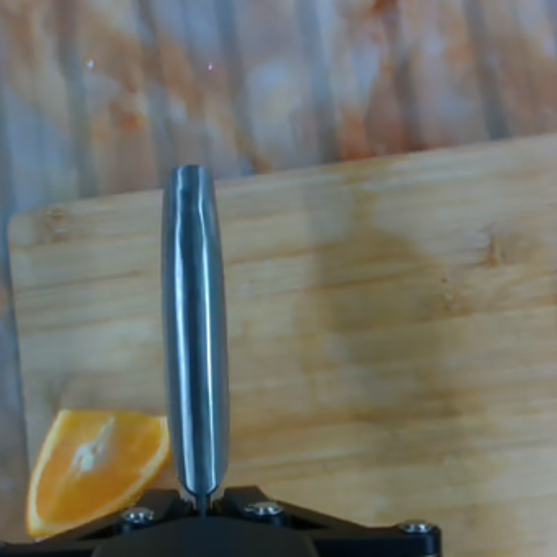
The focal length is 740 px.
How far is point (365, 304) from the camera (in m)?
0.333
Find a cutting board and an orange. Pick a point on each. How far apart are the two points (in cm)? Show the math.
Cutting board: pixel (454, 401), depth ≈ 32.6 cm
Orange: pixel (106, 448), depth ≈ 29.8 cm
Offset across the image ≈ 15.0 cm
Depth offset = 32.6 - 29.8 = 2.8 cm
Distance = √(offset across the image² + depth offset²) = √(15.0² + 2.8²) = 15.3 cm
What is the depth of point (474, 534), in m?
0.318
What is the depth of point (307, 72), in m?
0.364
